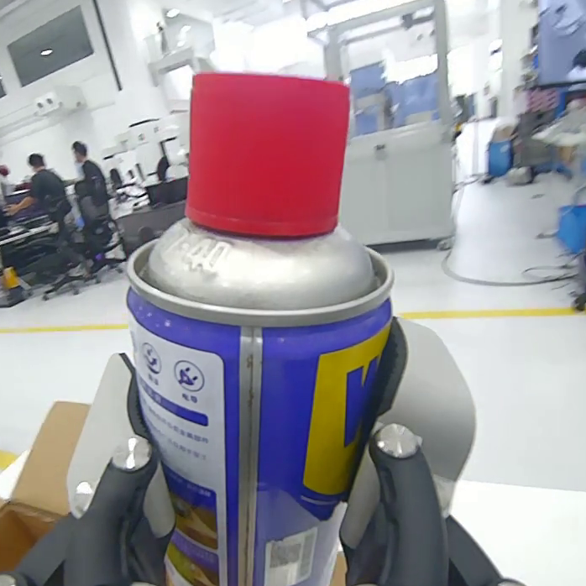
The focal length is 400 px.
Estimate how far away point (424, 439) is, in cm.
9.0
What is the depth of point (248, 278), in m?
0.079
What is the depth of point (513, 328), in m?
1.978
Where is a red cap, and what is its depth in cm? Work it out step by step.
Pixel: (266, 137)
Opposite edges: (190, 149), (342, 162)
Apparent span = √((342 - 190)² + (162 - 149)²) = 153 px
Real span ≈ 3.1 cm
Depth = focal length · real span / apparent span = 400 · 3.1 / 153 = 8.1 cm
